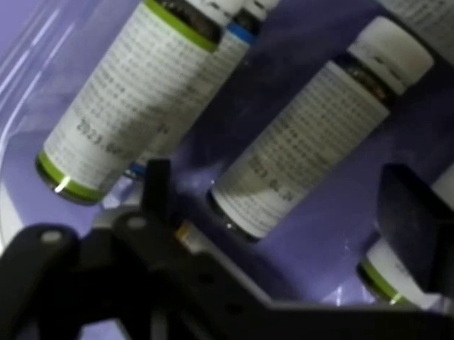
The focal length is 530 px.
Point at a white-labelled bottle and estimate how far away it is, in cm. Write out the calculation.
Location: (337, 111)
Opposite edges: (224, 223), (411, 36)
Size in the image = sqrt((411 - 224)**2 + (223 - 36)**2) = 264 px
Physical size ~ 7.7 cm
Distance from the camera = focal length * physical size / size in the image = 530 * 7.7 / 264 = 15.5 cm
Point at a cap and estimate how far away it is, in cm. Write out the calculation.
Location: (391, 53)
Opposite edges: (375, 74), (409, 34)
Size in the image = sqrt((409 - 375)**2 + (74 - 34)**2) = 52 px
Physical size ~ 1.4 cm
Distance from the camera = focal length * physical size / size in the image = 530 * 1.4 / 52 = 14.3 cm
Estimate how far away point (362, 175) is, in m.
0.176
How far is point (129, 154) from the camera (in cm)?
15.4
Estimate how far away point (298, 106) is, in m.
0.157
